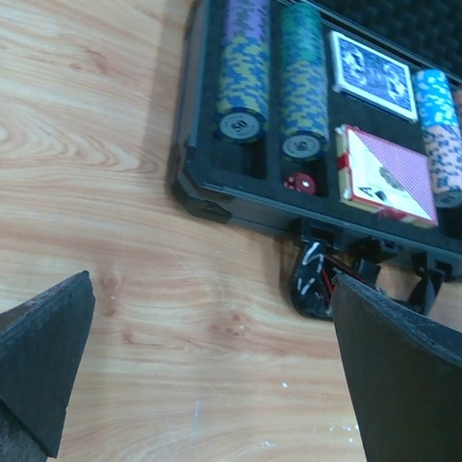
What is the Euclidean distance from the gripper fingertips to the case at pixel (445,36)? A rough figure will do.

Approx. 45 centimeters.

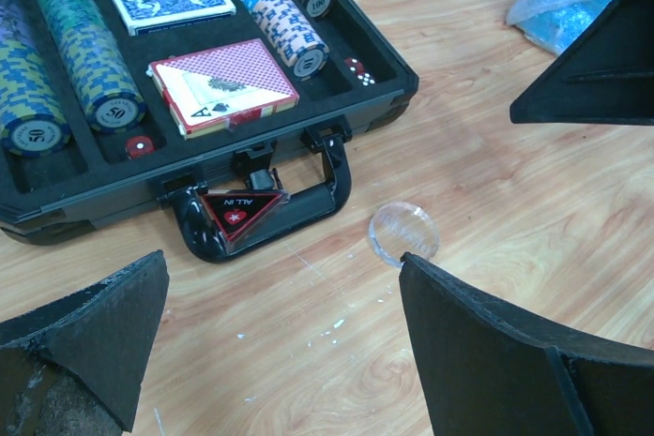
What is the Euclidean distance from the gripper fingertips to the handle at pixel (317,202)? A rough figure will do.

Approx. 16 centimeters.

